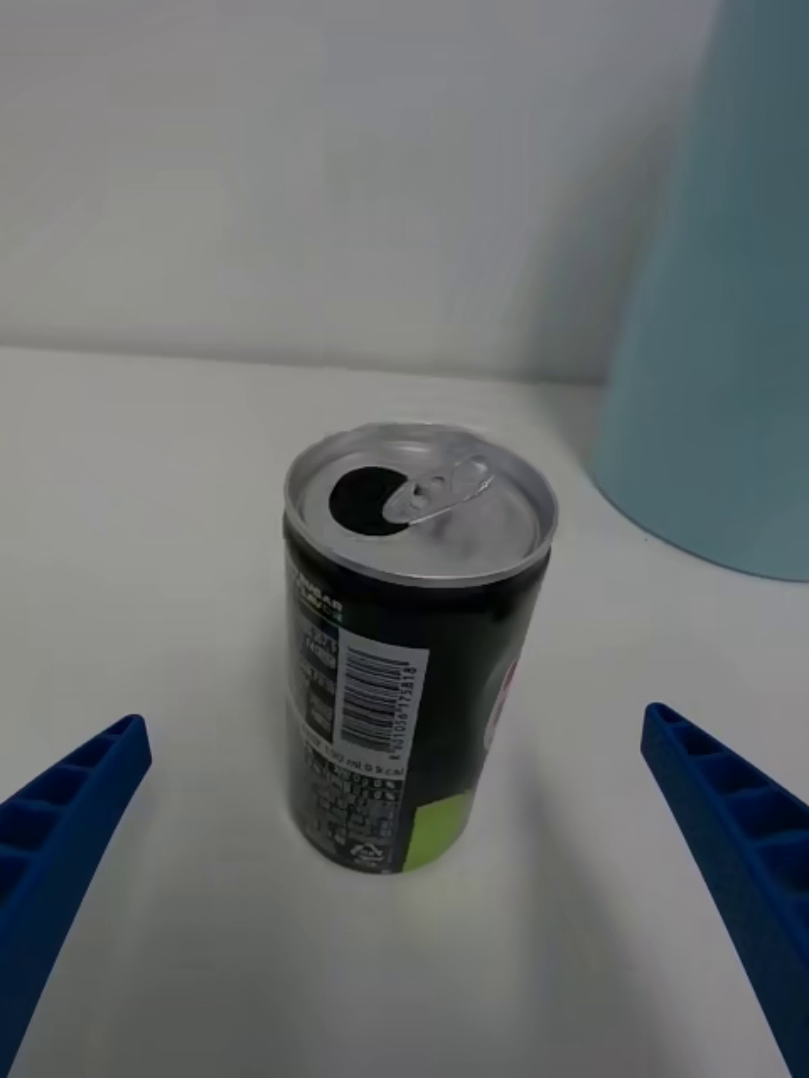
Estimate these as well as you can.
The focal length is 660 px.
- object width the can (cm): 4.8
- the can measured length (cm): 11.1
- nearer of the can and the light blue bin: can
